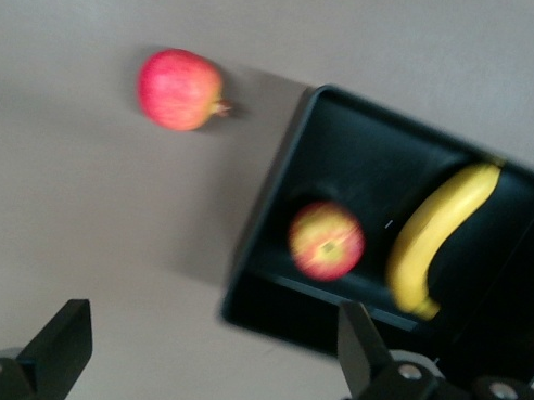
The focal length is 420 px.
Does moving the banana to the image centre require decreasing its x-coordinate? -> yes
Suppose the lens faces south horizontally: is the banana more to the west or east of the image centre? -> west
